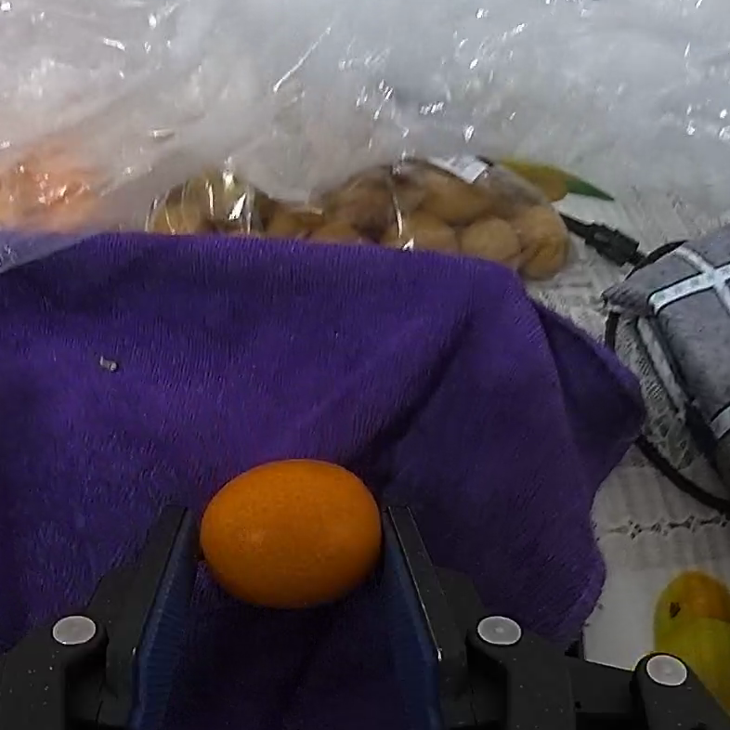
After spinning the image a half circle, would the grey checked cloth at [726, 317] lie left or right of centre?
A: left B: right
A: left

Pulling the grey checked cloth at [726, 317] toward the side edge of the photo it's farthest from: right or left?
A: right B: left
B: left

